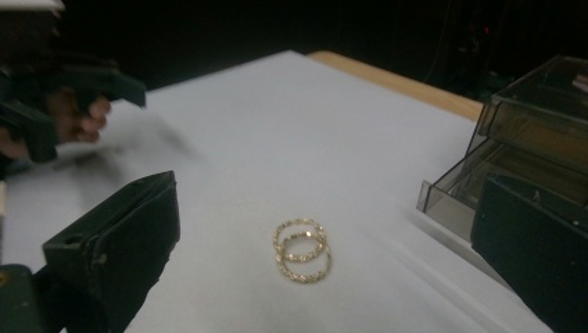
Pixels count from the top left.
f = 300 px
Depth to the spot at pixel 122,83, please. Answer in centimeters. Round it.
It's roughly 30 centimeters from the lens.

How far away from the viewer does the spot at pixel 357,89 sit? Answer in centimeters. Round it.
Roughly 48 centimeters from the viewpoint.

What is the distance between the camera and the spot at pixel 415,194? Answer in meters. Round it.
Roughly 0.29 meters from the viewpoint.

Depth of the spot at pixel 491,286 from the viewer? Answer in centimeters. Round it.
I'd say 21 centimeters.

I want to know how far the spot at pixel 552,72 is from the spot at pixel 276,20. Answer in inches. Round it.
Just about 34 inches.

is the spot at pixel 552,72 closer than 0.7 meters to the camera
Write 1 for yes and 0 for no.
1

